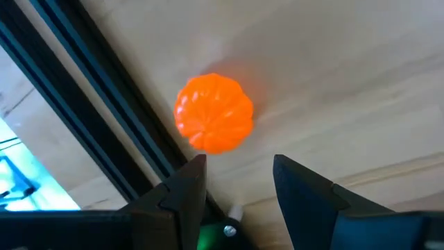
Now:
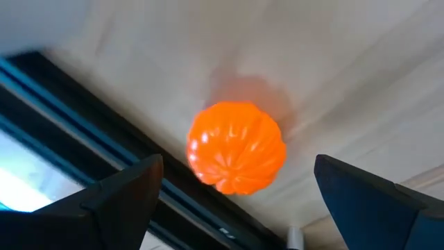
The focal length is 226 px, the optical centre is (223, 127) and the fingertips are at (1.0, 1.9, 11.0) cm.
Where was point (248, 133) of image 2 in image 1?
[229, 102]
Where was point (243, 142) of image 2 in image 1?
[223, 107]
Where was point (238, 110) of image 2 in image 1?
[227, 83]
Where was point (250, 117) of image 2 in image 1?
[233, 91]
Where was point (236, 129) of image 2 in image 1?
[221, 96]
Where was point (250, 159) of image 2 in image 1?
[224, 121]
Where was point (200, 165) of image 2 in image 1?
[184, 117]
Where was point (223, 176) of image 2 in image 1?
[199, 129]
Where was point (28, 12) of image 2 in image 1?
out of view
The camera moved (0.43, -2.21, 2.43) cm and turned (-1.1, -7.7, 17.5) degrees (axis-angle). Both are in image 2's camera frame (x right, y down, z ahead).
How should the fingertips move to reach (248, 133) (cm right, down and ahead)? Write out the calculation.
Match in image 1: (229, 102)
Lens distortion: small
Corrected for the turn = (229, 102) rotated by (1.1, 7.7, -17.5) degrees = (251, 92)
Disparity in y = 92 - 133 = -41 px
Pixels from centre = 92 - 127 = -35 px
Depth = (focal length * move down - pixels from centre * move ahead) / disparity = (226 * (-2.21) - (-35) * 2.43) / (-41) = (-499.46 - (-85.05)) / (-41) = -414.41 / (-41) = 10.1 cm
Right of the camera = (x - centre x) * depth / focal length = (248 - 223) * 10.1 / 226 = 1.1 cm
Down from the camera = (y - centre y) * depth / focal length = (133 - 127) * 10.1 / 226 = 0.3 cm
Offset = (right, down, depth) - fingertips = (1.1, 0.3, 10.1) - (1.0, 1.9, 11.0) = (0.1, -1.6, -0.9) cm
Between the fingers? no
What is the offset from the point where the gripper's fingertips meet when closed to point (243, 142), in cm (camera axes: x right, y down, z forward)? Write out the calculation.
Match in image 1: (223, 107)
Lens distortion: small
Corrected for the turn = (223, 107) rotated by (1.1, 7.7, -17.5) degrees = (246, 99)
Disparity in y = 99 - 142 = -43 px
Pixels from centre = 99 - 127 = -28 px
Depth = (focal length * move down - pixels from centre * move ahead) / disparity = (226 * (-2.21) - (-28) * 2.43) / (-43) = (-499.46 - (-68.04)) / (-43) = -431.42 / (-43) = 10.0 cm
Right of the camera = (x - centre x) * depth / focal length = (243 - 223) * 10.0 / 226 = 0.9 cm
Down from the camera = (y - centre y) * depth / focal length = (142 - 127) * 10.0 / 226 = 0.7 cm
Offset = (right, down, depth) - fingertips = (0.9, 0.7, 10.0) - (1.0, 1.9, 11.0) = (-0.1, -1.2, -1.0) cm
Between the fingers? maybe
